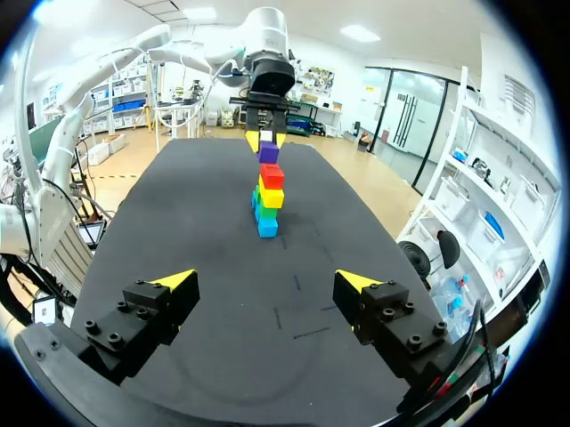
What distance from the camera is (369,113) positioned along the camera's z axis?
3.988m

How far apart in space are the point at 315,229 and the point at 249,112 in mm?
275

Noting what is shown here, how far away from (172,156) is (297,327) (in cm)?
64.7

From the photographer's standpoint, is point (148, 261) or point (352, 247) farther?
point (352, 247)

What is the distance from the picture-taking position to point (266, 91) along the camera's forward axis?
0.960ft

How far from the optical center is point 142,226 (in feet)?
1.046

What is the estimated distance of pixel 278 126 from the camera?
12.61 inches

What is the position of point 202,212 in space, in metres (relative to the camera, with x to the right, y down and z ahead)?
(-0.153, 0.009, 0.389)

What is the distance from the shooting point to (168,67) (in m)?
2.779

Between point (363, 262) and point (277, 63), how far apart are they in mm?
401

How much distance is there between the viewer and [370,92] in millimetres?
3758

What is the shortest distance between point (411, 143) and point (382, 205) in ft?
6.799

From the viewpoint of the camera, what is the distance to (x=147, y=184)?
1.419 ft

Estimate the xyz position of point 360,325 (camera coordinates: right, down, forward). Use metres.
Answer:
(0.041, 0.055, 0.069)

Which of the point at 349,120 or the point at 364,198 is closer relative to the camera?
the point at 364,198

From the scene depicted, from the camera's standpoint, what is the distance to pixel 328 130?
14.329 ft

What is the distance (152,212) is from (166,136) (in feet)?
10.870

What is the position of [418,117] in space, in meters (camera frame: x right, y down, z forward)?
(2.900, -1.808, 2.607)

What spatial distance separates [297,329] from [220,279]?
13.9 cm

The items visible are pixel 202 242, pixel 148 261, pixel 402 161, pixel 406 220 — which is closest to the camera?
pixel 148 261

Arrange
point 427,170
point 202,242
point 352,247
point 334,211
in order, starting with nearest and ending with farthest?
point 202,242, point 352,247, point 334,211, point 427,170

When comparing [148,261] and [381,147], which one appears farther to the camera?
[381,147]

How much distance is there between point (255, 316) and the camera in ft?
0.761
